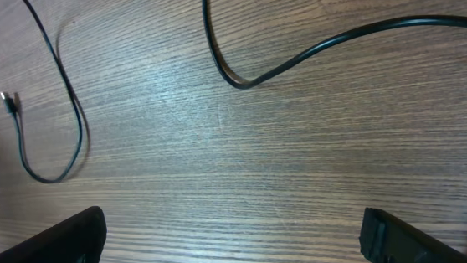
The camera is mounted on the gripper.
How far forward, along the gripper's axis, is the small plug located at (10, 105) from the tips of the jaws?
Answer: I'd say 19.9 cm.
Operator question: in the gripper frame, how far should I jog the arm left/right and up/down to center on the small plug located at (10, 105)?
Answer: It's 24.8 cm to the left and 3.4 cm down.
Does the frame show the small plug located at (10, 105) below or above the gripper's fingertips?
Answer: In the frame, the small plug located at (10, 105) is above the gripper's fingertips.
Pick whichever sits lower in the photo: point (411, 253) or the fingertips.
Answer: Point (411, 253) is lower in the photo.
